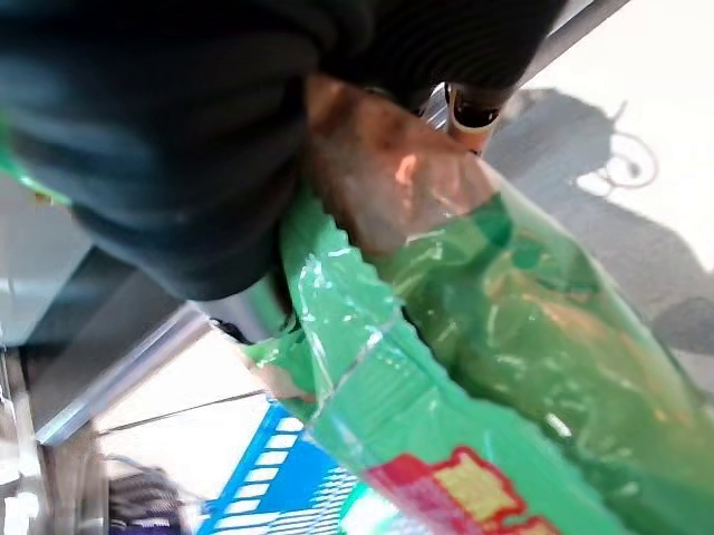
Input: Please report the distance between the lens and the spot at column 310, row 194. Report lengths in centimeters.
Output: 7.4 cm.
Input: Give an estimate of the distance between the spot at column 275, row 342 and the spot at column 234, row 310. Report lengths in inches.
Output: 0.6 in.
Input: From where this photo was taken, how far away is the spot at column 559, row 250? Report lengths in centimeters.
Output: 7.1 cm.
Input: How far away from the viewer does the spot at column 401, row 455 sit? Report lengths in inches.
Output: 3.0 in.
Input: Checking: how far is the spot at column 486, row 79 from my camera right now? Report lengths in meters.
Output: 0.081 m.
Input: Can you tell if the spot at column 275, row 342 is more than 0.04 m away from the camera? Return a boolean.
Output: True
